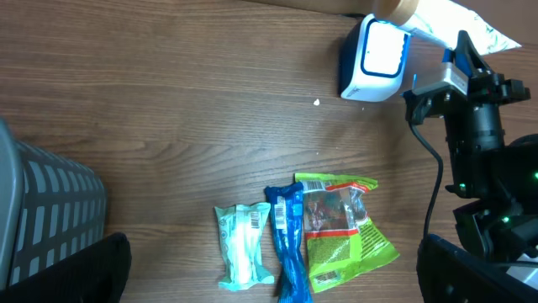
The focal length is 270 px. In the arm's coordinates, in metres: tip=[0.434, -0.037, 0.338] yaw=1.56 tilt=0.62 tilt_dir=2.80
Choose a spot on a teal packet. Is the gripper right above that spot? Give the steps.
Teal packet: pixel (241, 219)
Spot straight below the gripper: (219, 200)
Offset right in the image: about 0.030 m
Offset up in the image: about -0.026 m
Image right, in the arm's axes = (cos(yaw), sin(yaw)) = (cos(1.56), sin(1.56)) = (0.011, 1.000)
Image up, in the arm's axes = (-sin(yaw), cos(yaw)) = (-1.000, 0.011)
Move = offset right * image right + offset up * image up = 0.030 * (0.011, 1.000) + (-0.026) * (-1.000, 0.011) = (0.026, 0.030) m
Goal = tip + move = (0.434, -0.037) + (0.026, 0.030) = (0.460, -0.007) m
Length of the move = sqrt(0.026^2 + 0.030^2) = 0.040 m
Lined up (within 0.02 m)? 0.040 >= 0.02, so no
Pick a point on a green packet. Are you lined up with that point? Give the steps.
Green packet: pixel (350, 248)
Spot straight below the gripper: (219, 200)
Offset right in the image: about 0.198 m
Offset up in the image: about -0.072 m
Image right, in the arm's axes = (cos(yaw), sin(yaw)) = (cos(1.56), sin(1.56)) = (0.011, 1.000)
Image up, in the arm's axes = (-sin(yaw), cos(yaw)) = (-1.000, 0.011)
Move = offset right * image right + offset up * image up = 0.198 * (0.011, 1.000) + (-0.072) * (-1.000, 0.011) = (0.074, 0.197) m
Goal = tip + move = (0.434, -0.037) + (0.074, 0.197) = (0.508, 0.160) m
Length of the move = sqrt(0.074^2 + 0.197^2) = 0.210 m
Lined up (within 0.02 m)? 0.210 >= 0.02, so no
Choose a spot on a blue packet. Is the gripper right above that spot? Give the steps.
Blue packet: pixel (284, 197)
Spot straight below the gripper: (219, 200)
Offset right in the image: about 0.098 m
Offset up in the image: about 0.006 m
Image right, in the arm's axes = (cos(yaw), sin(yaw)) = (cos(1.56), sin(1.56)) = (0.011, 1.000)
Image up, in the arm's axes = (-sin(yaw), cos(yaw)) = (-1.000, 0.011)
Move = offset right * image right + offset up * image up = 0.098 * (0.011, 1.000) + 0.006 * (-1.000, 0.011) = (-0.005, 0.098) m
Goal = tip + move = (0.434, -0.037) + (-0.005, 0.098) = (0.429, 0.061) m
Length of the move = sqrt((-0.005)^2 + 0.098^2) = 0.098 m
Lined up (within 0.02 m)? 0.098 >= 0.02, so no
